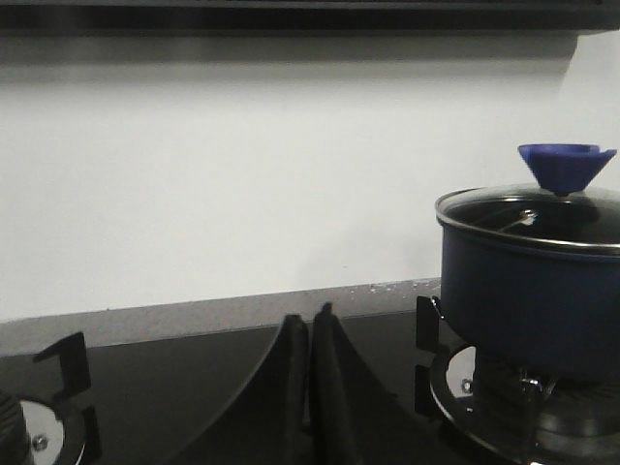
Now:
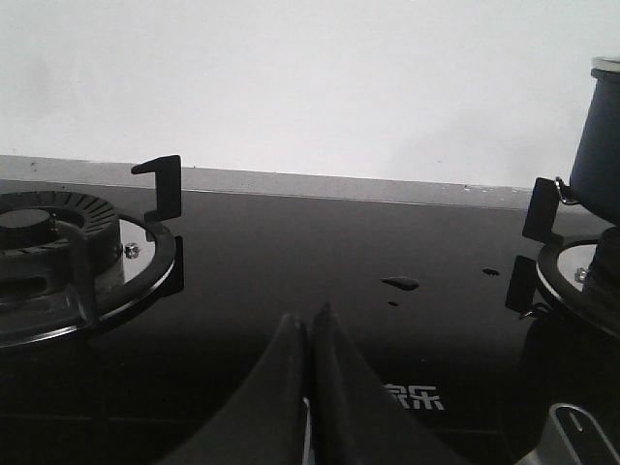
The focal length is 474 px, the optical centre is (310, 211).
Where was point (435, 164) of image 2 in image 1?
[341, 269]
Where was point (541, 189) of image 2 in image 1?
[421, 306]
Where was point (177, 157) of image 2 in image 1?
[80, 334]
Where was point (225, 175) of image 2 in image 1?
[139, 315]
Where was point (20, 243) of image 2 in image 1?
out of view
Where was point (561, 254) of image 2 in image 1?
[450, 363]
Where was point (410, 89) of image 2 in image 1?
[307, 208]
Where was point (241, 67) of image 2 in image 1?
[145, 210]
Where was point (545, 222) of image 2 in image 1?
[431, 336]
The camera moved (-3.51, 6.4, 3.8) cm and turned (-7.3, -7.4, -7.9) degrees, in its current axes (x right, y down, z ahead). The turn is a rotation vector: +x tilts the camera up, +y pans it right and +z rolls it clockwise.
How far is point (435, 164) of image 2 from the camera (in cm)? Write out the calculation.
Match in image 1: (341, 269)
Lens distortion: small
Corrected for the turn = (341, 269) rotated by (7.3, 7.4, 7.9) degrees = (399, 217)
Shift in y = 217 − 164 = 53 px
Pixels from centre = 217 − 211 = 6 px
Depth = (focal length × move down − pixels from centre × move ahead) ÷ shift = (474 × 6.4 − 6 × 3.8) ÷ 53 = (3033.6 − 22.8) ÷ 53 = 3010.8 ÷ 53 = 56.8 cm
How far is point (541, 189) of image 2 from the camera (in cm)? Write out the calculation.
Match in image 1: (421, 306)
Lens distortion: small
Corrected for the turn = (421, 306) rotated by (7.3, 7.4, 7.9) degrees = (474, 266)
Shift in y = 266 − 189 = 77 px
Pixels from centre = 266 − 211 = 55 px
Depth = (focal length × move down − pixels from centre × move ahead) ÷ shift = (474 × 6.4 − 55 × 3.8) ÷ 77 = (3033.6 − 209) ÷ 77 = 2824.6 ÷ 77 = 36.7 cm
